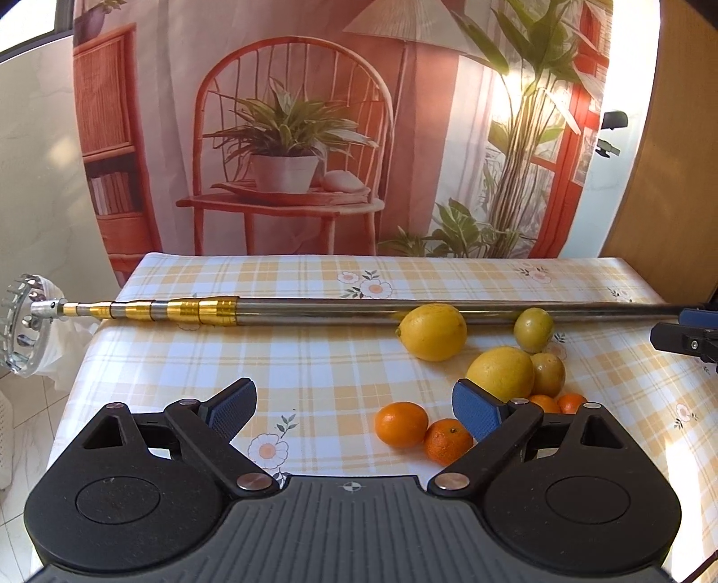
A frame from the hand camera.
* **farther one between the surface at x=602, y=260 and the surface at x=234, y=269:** the surface at x=602, y=260
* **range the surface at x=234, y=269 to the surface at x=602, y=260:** 680 mm
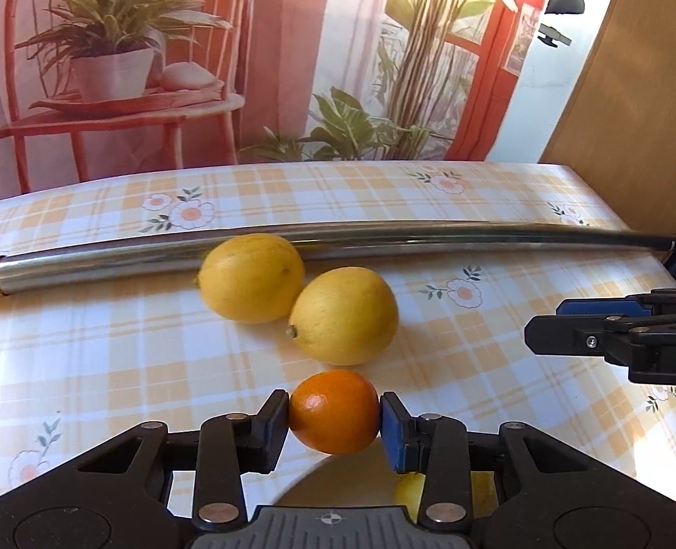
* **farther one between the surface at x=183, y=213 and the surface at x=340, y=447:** the surface at x=183, y=213
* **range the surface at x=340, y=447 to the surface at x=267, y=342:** 113 mm
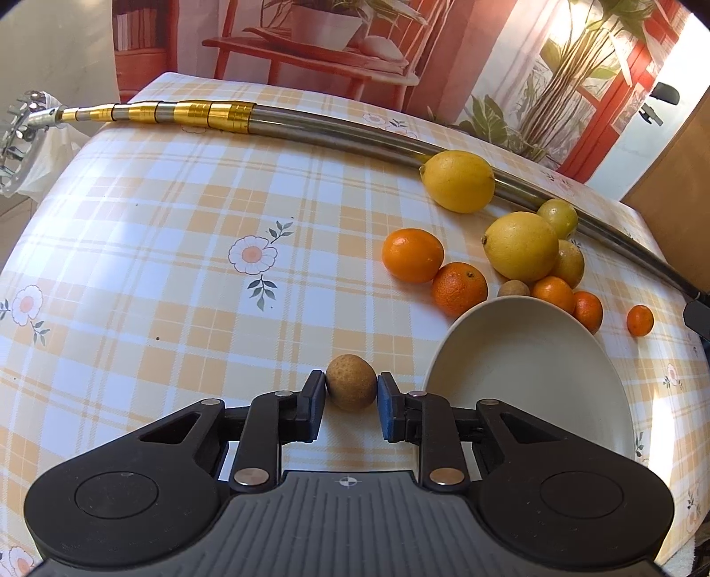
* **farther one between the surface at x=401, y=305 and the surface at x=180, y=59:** the surface at x=180, y=59
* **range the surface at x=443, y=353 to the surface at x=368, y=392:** 51 mm
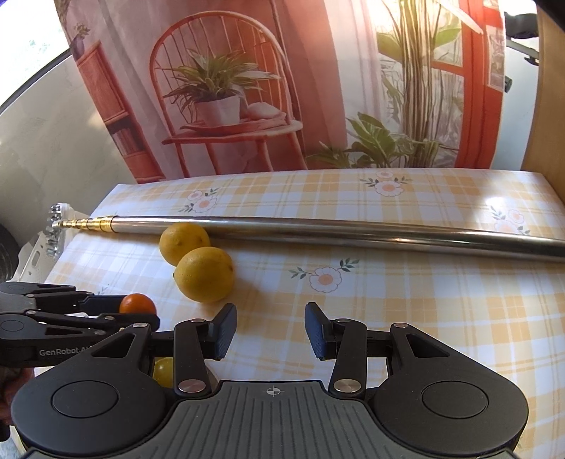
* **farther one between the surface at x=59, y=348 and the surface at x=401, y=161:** the surface at x=401, y=161
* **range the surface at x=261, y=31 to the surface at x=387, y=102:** 324 mm
